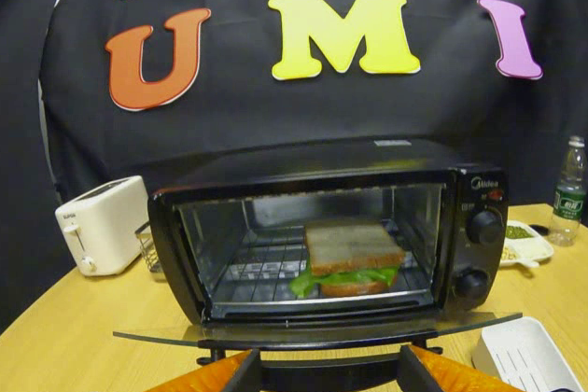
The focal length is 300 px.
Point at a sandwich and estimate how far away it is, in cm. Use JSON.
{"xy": [356, 255], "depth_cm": 30.8}
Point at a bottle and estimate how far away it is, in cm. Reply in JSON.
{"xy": [571, 185], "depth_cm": 38.6}
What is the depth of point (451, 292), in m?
0.285
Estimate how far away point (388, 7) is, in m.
0.521
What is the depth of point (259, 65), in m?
0.567
